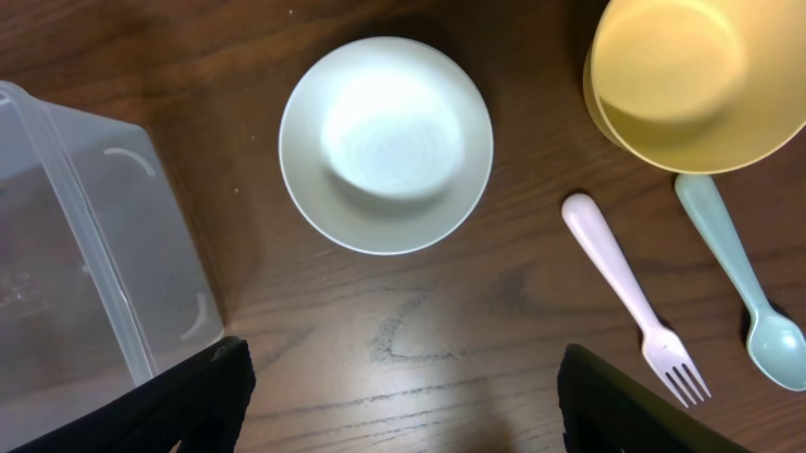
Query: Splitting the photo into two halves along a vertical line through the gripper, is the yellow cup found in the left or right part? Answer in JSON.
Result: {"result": "right"}
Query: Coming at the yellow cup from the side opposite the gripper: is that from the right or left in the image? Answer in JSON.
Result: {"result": "right"}
